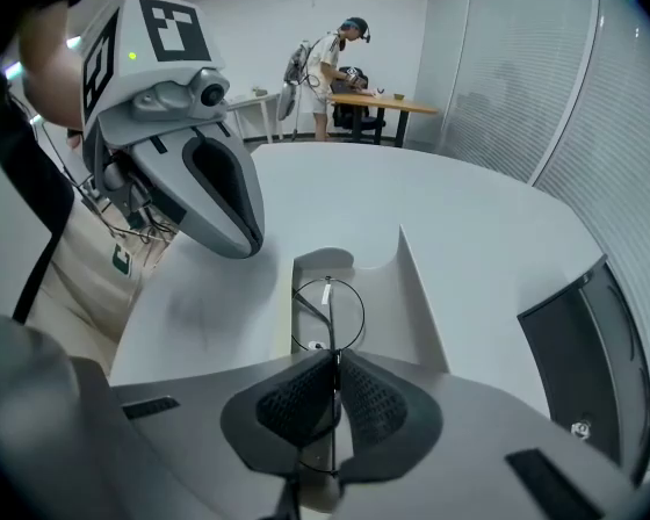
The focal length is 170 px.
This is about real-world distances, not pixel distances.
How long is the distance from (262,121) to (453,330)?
306.8 centimetres

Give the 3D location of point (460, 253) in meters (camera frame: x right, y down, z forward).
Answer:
(0.149, -0.007, 0.165)

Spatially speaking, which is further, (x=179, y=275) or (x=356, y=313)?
(x=179, y=275)

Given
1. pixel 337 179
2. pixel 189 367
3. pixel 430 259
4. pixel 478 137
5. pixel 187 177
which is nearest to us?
pixel 187 177

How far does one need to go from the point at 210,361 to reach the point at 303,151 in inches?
15.27

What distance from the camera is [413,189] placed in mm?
241

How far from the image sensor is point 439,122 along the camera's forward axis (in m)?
1.181

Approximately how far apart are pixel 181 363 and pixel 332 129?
266.1 cm

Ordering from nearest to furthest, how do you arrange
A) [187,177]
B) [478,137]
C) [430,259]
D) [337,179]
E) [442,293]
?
[187,177]
[442,293]
[430,259]
[337,179]
[478,137]

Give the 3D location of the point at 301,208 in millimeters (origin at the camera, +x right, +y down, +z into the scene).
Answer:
(-30, -66, 219)

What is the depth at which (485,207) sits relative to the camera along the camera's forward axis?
21.9 cm

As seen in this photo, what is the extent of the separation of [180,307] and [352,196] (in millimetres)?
237

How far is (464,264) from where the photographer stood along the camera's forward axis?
6.14 inches

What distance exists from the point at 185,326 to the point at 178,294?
0.132ft

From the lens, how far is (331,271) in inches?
6.19

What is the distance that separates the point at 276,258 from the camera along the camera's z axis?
0.172m

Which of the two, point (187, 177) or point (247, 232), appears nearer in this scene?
point (187, 177)

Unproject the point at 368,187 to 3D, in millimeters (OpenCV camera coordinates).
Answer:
(63, -107, 244)

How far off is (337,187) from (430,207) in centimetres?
13.4

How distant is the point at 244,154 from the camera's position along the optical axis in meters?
0.127

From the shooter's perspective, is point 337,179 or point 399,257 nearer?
point 399,257

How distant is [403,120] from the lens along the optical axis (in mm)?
1186

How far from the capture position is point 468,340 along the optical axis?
0.111m
